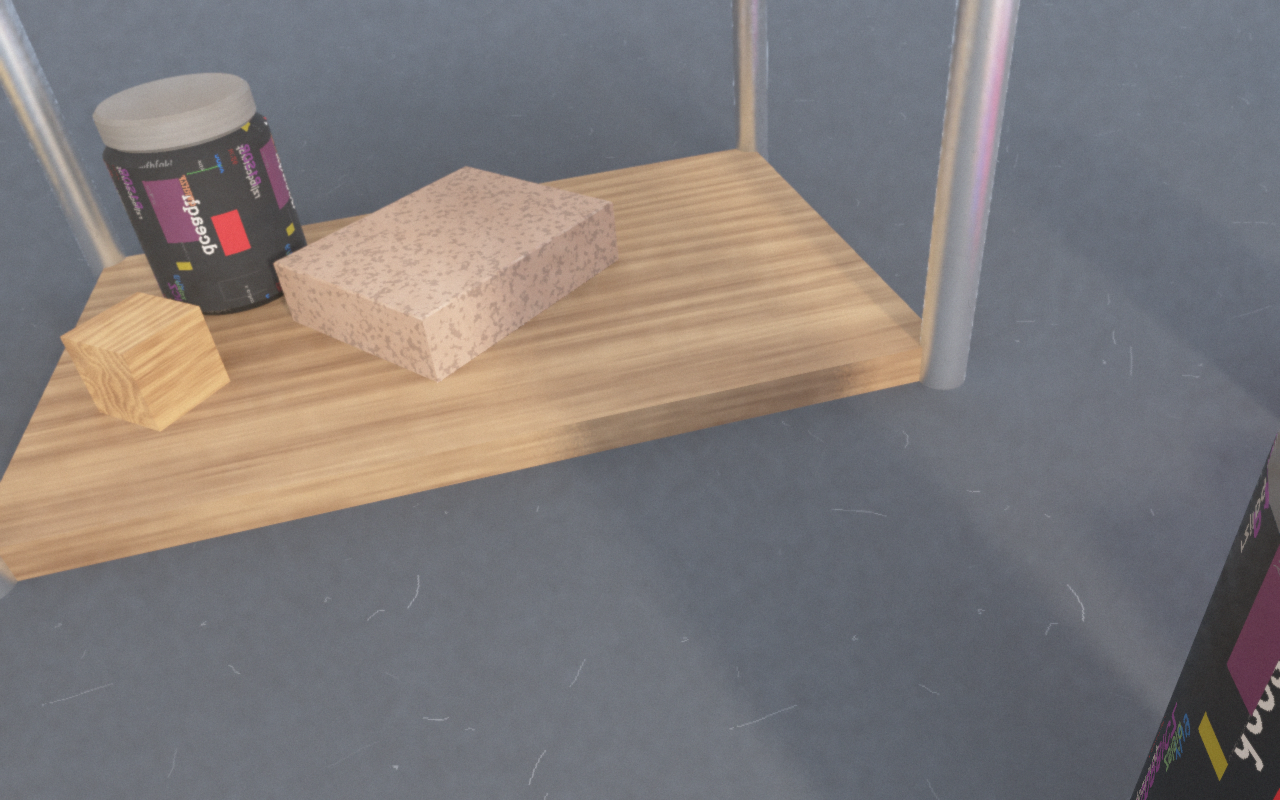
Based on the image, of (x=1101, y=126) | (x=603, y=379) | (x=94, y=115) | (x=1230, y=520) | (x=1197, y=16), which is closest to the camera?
(x=1230, y=520)

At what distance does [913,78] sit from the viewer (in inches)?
28.31

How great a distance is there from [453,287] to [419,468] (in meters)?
0.08

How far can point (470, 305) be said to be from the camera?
1.331 feet

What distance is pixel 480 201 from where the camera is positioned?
0.48 meters

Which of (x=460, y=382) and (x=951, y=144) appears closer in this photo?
(x=951, y=144)

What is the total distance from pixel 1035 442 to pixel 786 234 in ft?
0.58

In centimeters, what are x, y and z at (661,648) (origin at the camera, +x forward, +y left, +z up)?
(30.2, -0.7, -8.0)

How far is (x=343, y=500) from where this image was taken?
1.207ft

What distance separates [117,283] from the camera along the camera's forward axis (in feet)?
1.67

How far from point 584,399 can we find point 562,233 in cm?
9.6

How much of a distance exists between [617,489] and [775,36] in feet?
2.00

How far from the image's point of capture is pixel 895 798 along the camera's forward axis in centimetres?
25.4

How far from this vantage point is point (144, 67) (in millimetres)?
937

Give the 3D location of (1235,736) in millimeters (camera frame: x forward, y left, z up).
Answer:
(125, -79, -45)

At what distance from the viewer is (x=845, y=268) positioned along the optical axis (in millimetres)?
456
